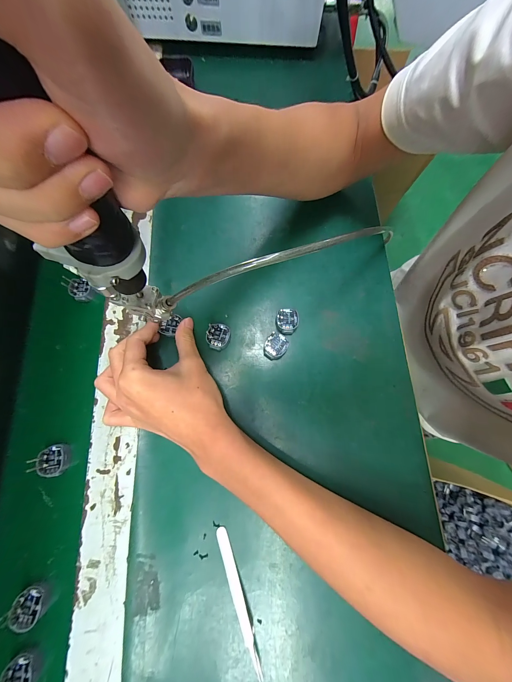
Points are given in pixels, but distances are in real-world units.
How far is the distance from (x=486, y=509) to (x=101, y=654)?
877 mm

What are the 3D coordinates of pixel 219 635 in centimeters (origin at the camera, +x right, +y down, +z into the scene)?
(-3.2, 25.7, 21.8)

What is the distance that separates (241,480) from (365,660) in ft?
0.633

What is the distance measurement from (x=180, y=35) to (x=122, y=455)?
1.928ft

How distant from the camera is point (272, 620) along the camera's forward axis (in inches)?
8.66

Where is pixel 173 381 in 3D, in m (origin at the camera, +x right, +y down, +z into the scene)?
(-0.071, 0.035, 0.211)

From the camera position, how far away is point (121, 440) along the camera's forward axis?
250mm

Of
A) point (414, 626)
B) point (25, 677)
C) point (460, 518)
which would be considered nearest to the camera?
point (414, 626)

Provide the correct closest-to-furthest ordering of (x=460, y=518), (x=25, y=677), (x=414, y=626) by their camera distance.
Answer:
(x=414, y=626) → (x=25, y=677) → (x=460, y=518)

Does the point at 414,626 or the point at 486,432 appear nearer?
the point at 414,626

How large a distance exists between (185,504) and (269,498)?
3.94 inches

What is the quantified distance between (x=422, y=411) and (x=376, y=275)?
0.226m

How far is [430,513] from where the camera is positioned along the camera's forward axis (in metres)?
0.236

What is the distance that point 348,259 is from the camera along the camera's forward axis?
296 mm

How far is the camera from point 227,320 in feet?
0.912

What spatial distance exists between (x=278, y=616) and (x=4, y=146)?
344 mm

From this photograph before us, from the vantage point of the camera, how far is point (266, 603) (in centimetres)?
22.3

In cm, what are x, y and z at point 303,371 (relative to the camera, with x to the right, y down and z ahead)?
(5.2, 3.4, 26.8)

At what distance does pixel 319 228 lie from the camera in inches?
12.20

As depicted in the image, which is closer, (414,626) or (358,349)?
(414,626)

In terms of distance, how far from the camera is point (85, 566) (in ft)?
0.744

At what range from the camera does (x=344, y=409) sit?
0.262m

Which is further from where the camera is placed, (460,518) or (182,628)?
(460,518)
